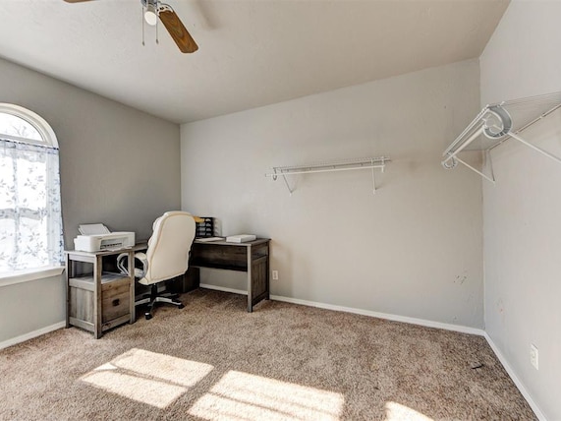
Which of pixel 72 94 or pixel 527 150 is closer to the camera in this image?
pixel 527 150

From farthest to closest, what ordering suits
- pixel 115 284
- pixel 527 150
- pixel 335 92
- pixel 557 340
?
pixel 335 92
pixel 115 284
pixel 527 150
pixel 557 340

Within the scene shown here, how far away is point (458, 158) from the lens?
7.08 ft

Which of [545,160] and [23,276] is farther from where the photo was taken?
[23,276]

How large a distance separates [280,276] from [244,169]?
1.48 meters

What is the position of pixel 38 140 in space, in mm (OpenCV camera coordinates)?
(-2316, -671, 2360)

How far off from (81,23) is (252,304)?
2.80 m

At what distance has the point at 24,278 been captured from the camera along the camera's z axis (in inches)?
85.3

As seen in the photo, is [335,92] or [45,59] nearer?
[45,59]

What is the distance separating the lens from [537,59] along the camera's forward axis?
4.60 ft

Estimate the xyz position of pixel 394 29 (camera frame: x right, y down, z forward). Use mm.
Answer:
(833, -1330, 1890)

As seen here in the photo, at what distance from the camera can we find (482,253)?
228 centimetres

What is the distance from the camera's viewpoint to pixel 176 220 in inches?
101

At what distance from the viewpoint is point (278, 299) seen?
10.4 feet

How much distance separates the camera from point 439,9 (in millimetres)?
1712

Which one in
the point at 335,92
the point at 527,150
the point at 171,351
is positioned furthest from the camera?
the point at 335,92

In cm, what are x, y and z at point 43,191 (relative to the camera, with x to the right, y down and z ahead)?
(-227, -18, 236)

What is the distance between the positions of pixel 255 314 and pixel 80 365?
1.52 m

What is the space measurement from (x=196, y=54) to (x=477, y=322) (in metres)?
3.37

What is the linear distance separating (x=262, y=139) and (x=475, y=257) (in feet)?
8.39

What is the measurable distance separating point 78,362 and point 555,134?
3.28m

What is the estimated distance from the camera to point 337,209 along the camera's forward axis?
2853 mm

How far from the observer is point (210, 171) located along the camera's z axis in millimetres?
3656
